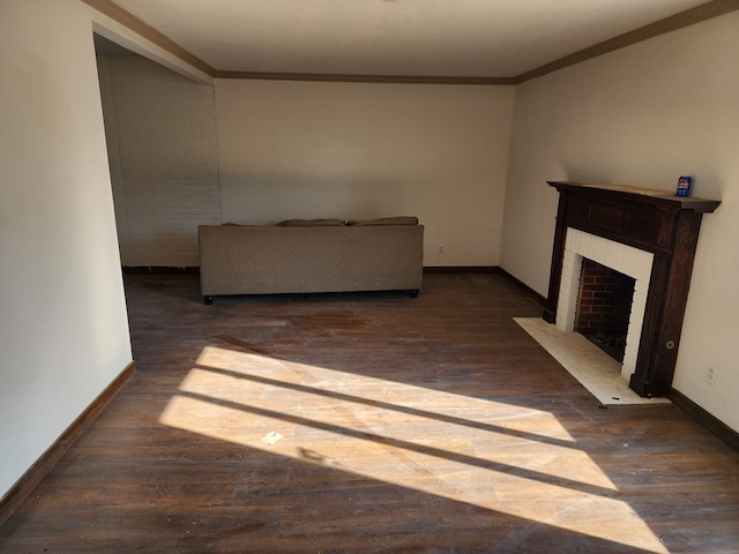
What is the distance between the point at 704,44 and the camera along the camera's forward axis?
267 centimetres

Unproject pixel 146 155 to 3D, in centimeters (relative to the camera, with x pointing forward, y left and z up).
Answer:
(539, 261, 142)

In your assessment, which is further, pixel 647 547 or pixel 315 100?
pixel 315 100

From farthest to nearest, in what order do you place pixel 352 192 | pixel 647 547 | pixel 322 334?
pixel 352 192 > pixel 322 334 > pixel 647 547

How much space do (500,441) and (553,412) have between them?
494mm

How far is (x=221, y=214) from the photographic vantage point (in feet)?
18.6

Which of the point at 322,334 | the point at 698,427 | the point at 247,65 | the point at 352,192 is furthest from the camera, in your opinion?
the point at 352,192

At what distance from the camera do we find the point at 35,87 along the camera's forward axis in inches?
83.2

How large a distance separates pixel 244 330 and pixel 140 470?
5.87 feet

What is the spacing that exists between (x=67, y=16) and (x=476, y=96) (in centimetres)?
431

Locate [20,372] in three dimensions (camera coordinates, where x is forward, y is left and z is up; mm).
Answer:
(2027, 1532, -418)

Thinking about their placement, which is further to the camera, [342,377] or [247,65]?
[247,65]

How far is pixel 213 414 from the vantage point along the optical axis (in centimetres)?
268

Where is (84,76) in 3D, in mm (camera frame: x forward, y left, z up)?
(2518, 1550, 1091)

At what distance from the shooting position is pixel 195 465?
2.25m

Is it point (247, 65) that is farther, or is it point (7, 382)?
point (247, 65)

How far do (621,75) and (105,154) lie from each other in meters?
3.60

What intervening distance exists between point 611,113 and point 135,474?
395cm

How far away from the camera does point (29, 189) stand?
209cm

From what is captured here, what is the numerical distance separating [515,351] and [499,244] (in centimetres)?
263

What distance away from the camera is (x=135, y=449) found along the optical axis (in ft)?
7.75

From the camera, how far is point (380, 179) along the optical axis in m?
5.69

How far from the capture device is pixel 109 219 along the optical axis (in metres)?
2.82
